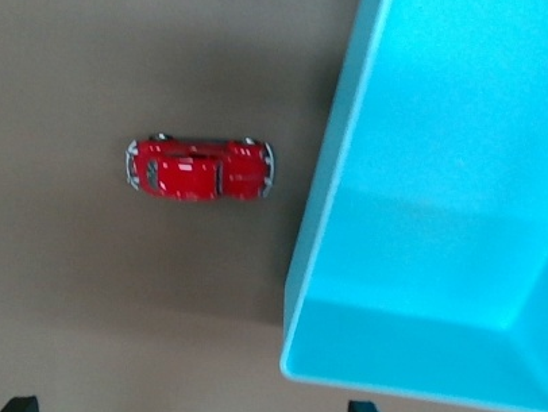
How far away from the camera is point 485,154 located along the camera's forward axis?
43.0cm

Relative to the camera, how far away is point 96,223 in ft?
1.44

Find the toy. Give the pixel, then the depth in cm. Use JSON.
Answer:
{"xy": [199, 168], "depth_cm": 38.8}

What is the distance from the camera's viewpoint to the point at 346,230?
45.3 cm

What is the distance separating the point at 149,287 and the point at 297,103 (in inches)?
8.30

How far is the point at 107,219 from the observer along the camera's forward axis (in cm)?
43.9

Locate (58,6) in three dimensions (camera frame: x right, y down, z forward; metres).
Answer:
(-0.155, -0.144, 0.368)

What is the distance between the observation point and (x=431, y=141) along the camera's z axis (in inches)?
16.68

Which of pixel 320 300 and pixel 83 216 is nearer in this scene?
pixel 83 216

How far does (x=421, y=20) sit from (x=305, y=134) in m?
0.12

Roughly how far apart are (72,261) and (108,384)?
5.73 inches

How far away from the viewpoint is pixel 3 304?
0.47m

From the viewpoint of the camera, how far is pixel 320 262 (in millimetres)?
465

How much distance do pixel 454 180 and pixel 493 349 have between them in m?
0.16

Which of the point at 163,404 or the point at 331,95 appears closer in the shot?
the point at 331,95

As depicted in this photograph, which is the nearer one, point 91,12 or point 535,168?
point 91,12

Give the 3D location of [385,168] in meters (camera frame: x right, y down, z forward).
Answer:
(0.089, -0.030, 0.431)

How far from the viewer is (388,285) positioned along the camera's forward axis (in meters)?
0.48
